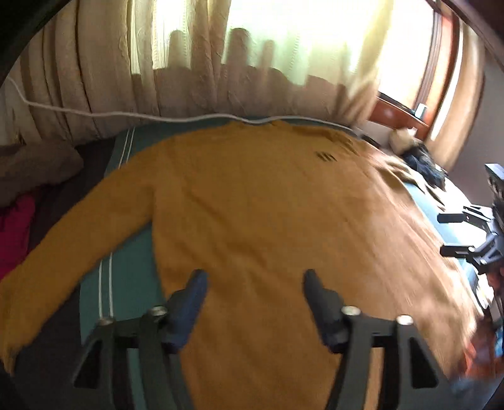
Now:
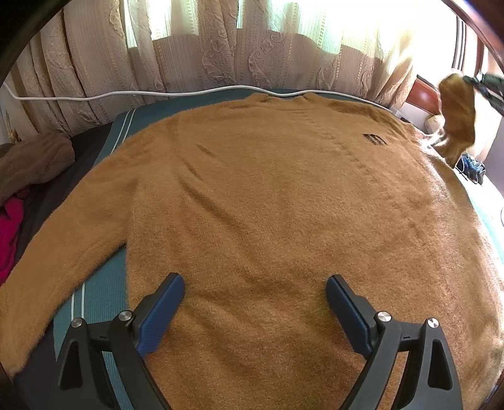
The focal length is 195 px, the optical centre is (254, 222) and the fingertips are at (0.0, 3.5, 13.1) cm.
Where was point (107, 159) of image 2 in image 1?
[118, 169]
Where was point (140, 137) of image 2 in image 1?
[145, 153]
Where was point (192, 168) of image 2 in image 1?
[190, 180]
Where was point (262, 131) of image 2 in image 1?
[241, 152]
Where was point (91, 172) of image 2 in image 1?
[105, 179]
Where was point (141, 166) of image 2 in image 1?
[150, 178]
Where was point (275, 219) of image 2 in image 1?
[258, 221]
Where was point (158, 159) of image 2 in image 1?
[164, 172]
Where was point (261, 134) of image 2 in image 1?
[240, 155]
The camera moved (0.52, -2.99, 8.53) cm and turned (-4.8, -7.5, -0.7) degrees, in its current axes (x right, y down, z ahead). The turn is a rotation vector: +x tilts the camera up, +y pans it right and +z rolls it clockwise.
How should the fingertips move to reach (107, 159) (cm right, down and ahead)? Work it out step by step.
Match in image 1: (118, 169)
Lens distortion: too large to triangulate
Depth by eye ≈ 19.0 cm
Right of the camera ≈ -19.0 cm
Down from the camera ≈ -8.2 cm
Offset = (right, down, depth) − fingertips = (-19.0, -8.2, 19.0) − (0.0, 3.5, 13.1) = (-19.0, -11.7, 5.9) cm
Would closing now pinch that exact spot? no
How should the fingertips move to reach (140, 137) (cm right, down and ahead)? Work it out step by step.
Match in image 1: (145, 153)
Lens distortion: too large to triangulate
Depth by eye ≈ 21.3 cm
Right of the camera ≈ -15.4 cm
Down from the camera ≈ -11.6 cm
Offset = (right, down, depth) − fingertips = (-15.4, -11.6, 21.3) − (0.0, 3.5, 13.1) = (-15.4, -15.1, 8.2) cm
Would closing now pinch that exact spot? no
